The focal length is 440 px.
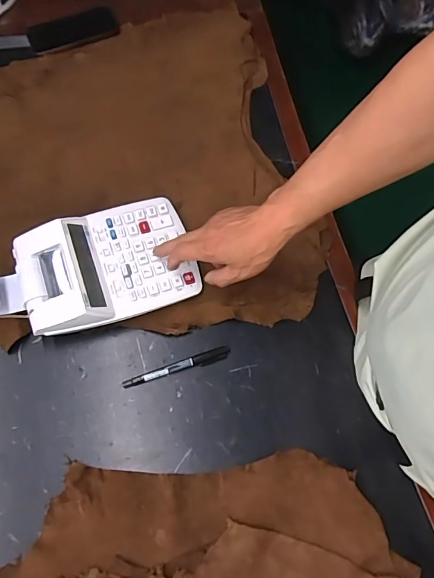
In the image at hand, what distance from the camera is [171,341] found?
572mm

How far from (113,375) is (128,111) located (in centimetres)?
43.6

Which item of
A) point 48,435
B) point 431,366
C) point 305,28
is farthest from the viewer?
point 305,28

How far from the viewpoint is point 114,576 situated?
1.491ft

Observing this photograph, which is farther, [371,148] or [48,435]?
[48,435]

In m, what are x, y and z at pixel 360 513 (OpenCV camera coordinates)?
(0.158, 0.250, 0.486)

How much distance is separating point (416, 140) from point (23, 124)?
60.9cm

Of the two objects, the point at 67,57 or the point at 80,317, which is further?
the point at 67,57

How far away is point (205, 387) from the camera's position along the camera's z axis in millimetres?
548

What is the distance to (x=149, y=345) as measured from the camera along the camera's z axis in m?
0.567

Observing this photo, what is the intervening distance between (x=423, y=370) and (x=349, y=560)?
0.902 feet

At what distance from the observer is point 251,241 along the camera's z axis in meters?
0.478

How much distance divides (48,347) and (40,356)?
14 mm

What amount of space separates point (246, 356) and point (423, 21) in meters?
1.716

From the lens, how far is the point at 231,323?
1.907 feet

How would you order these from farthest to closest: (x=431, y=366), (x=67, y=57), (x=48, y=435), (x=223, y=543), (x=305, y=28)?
(x=305, y=28)
(x=67, y=57)
(x=48, y=435)
(x=223, y=543)
(x=431, y=366)

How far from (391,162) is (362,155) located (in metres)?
0.026

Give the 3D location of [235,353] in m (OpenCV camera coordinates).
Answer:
(0.023, 0.085, 0.565)

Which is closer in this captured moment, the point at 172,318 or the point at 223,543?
the point at 223,543

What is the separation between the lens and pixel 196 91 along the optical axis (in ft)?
2.446

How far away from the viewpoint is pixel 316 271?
0.612m

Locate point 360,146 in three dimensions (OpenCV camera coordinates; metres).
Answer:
(0.129, -0.128, 0.403)
